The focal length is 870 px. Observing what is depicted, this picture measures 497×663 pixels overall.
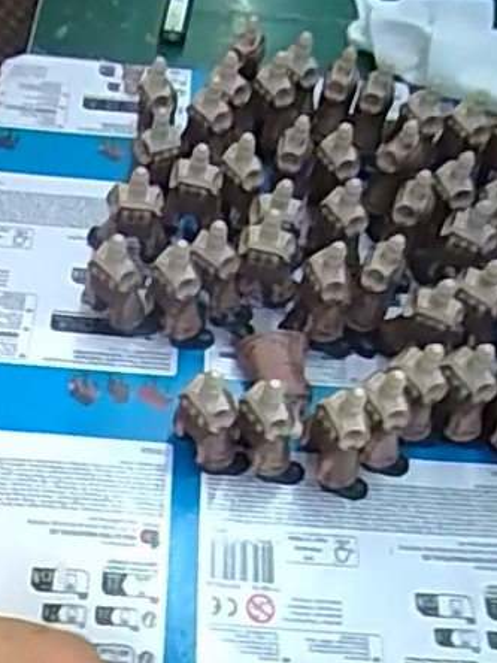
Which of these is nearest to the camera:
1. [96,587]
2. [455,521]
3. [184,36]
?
[96,587]

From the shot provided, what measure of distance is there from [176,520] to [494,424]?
0.444 feet

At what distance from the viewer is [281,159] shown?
0.399m

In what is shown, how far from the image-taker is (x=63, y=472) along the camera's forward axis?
1.149 feet

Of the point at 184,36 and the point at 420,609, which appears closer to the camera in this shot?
the point at 420,609

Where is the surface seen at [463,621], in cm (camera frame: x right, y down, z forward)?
(8.0, 11.0, 34.0)

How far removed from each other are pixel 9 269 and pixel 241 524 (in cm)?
16.0

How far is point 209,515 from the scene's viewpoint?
1.156 feet

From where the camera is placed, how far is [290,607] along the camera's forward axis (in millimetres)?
335

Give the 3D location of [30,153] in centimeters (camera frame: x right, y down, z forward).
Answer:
(-11.3, -9.2, 44.0)

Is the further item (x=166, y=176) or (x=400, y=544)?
(x=166, y=176)

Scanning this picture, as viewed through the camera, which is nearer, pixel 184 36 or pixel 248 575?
pixel 248 575

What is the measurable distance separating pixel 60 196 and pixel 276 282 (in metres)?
0.123

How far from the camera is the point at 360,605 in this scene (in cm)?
33.9

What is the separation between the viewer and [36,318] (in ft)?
1.268

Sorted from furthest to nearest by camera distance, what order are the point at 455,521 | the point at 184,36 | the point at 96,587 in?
the point at 184,36, the point at 455,521, the point at 96,587

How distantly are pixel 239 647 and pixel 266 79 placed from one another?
0.258 meters

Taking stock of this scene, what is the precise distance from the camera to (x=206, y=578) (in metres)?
0.337

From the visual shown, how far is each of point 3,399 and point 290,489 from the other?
0.126m

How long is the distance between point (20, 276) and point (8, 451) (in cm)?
8.8

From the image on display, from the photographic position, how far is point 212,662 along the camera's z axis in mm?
320

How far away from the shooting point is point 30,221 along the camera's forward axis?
41.8 centimetres

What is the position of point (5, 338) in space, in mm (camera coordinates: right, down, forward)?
(-109, 3, 379)
